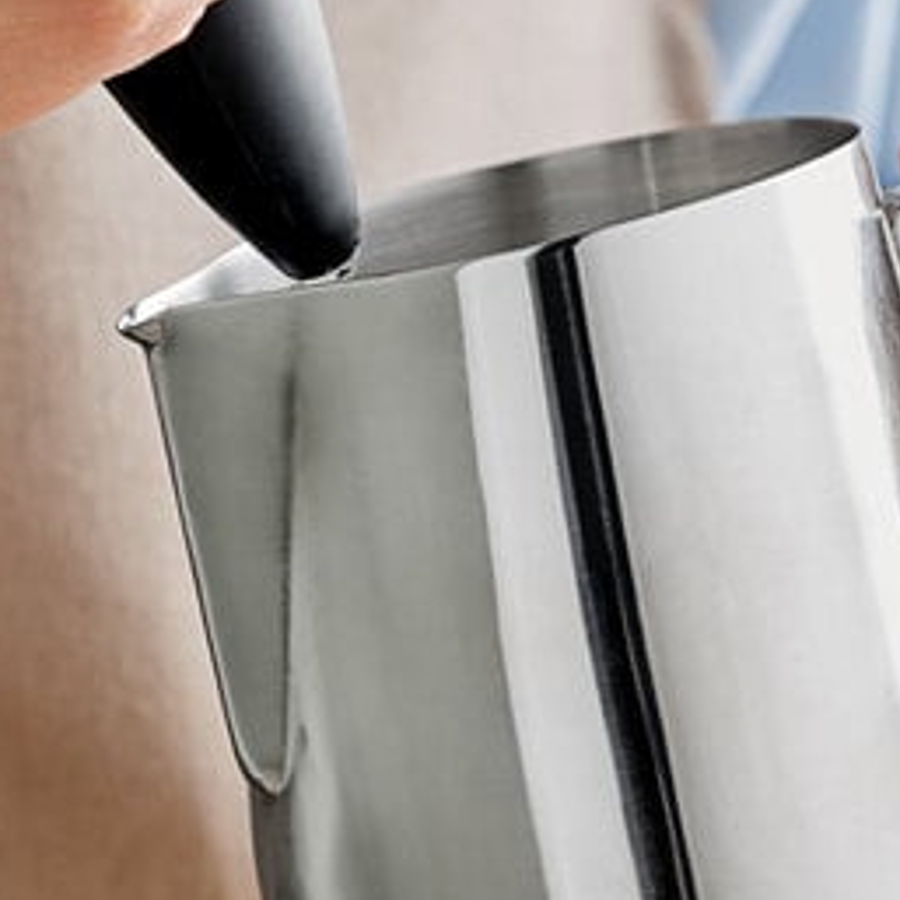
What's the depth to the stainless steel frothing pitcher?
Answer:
approximately 27.4 in
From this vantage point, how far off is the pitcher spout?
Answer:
approximately 27.8 in
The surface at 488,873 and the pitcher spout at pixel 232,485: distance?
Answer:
approximately 2.2 in
